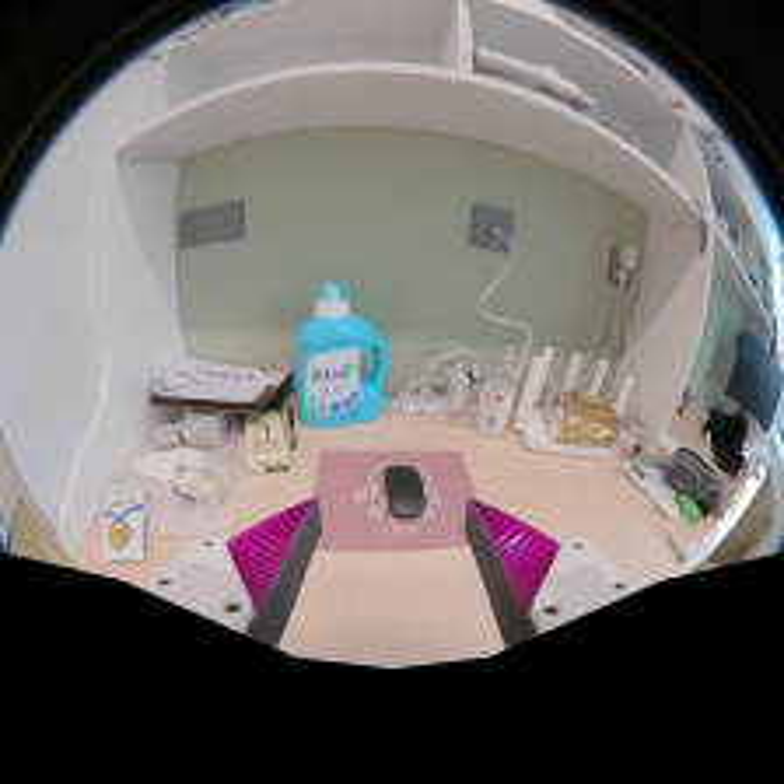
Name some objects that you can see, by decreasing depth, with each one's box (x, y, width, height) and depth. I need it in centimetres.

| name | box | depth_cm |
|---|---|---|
| white power strip | [396, 396, 80, 20] | 66.1 |
| white wifi router | [514, 346, 120, 112] | 61.2 |
| clear plastic bottle | [476, 346, 42, 88] | 56.2 |
| blue detergent bottle | [294, 280, 94, 147] | 52.2 |
| pink mouse pad | [315, 452, 157, 101] | 47.8 |
| clear plastic bag | [178, 410, 50, 38] | 47.2 |
| black computer mouse | [385, 466, 42, 52] | 46.5 |
| clear plastic bag | [116, 434, 126, 102] | 34.0 |

